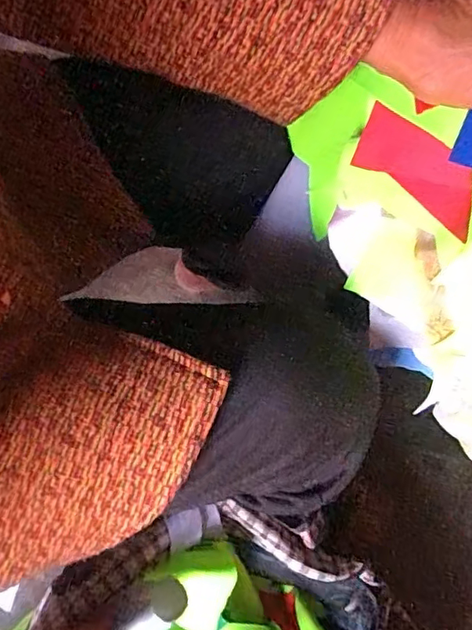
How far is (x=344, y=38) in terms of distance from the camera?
0.908 feet

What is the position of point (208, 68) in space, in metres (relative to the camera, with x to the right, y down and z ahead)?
(-0.015, -0.137, 0.302)

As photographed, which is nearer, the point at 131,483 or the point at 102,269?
the point at 131,483

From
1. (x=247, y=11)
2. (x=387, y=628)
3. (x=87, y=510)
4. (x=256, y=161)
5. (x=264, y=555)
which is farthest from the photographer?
(x=264, y=555)

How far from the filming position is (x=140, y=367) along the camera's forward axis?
11.73 inches

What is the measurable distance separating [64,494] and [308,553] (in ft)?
1.074

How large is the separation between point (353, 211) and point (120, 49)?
0.163m

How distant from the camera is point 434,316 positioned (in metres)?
0.319

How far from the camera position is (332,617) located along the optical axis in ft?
2.005

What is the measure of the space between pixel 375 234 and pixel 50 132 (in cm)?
23.4

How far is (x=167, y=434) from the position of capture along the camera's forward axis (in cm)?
28.6

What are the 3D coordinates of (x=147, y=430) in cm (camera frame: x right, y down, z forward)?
(-4.6, 6.1, 28.7)

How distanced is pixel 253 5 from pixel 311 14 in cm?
3.0

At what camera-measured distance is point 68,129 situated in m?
0.382

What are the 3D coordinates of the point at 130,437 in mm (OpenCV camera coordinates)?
(-56, 64, 287)

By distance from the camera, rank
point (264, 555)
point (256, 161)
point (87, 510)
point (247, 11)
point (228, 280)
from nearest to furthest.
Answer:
point (247, 11) < point (87, 510) < point (256, 161) < point (228, 280) < point (264, 555)

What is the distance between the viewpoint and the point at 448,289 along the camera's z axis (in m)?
0.305

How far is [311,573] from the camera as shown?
1.761 feet

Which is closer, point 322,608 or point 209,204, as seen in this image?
point 209,204

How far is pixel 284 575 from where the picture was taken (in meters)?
0.628

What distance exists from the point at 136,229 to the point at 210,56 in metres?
0.161

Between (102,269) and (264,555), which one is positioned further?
(264,555)

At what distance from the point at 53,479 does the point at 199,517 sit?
0.919 ft
